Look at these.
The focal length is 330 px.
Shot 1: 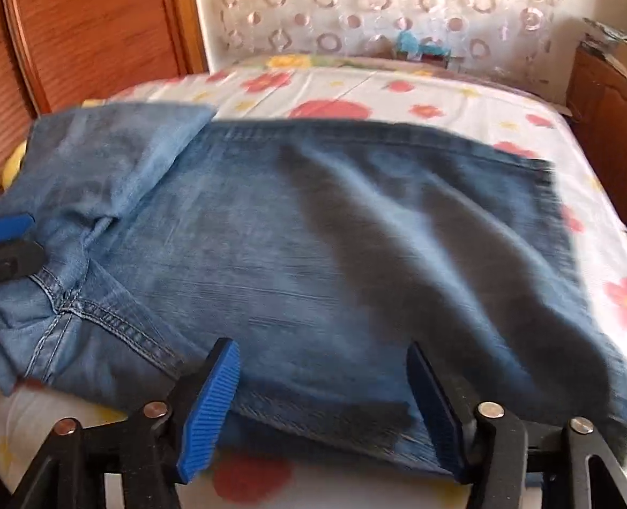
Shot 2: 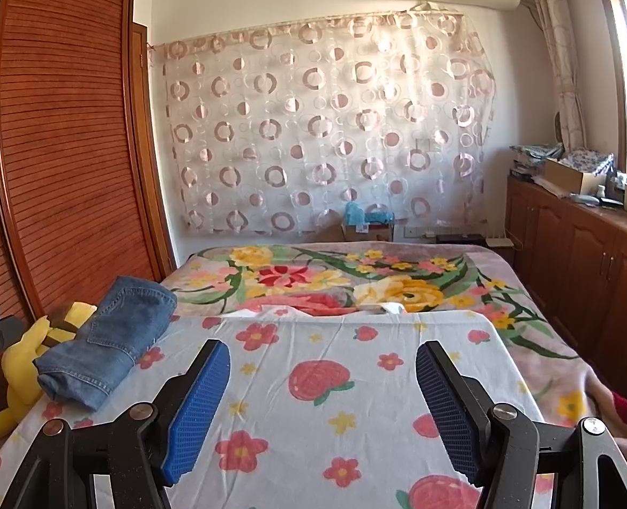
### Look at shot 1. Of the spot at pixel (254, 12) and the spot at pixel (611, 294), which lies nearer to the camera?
The spot at pixel (611, 294)

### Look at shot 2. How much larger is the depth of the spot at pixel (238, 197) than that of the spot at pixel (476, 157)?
31.6 cm

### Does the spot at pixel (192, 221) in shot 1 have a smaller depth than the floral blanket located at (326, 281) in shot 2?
Yes

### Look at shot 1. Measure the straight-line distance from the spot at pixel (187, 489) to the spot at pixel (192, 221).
16.2 cm

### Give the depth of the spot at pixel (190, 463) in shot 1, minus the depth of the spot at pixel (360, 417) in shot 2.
-31.8 cm

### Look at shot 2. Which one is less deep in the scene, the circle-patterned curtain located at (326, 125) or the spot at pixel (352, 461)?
The spot at pixel (352, 461)

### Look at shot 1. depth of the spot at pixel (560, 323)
13.5 cm

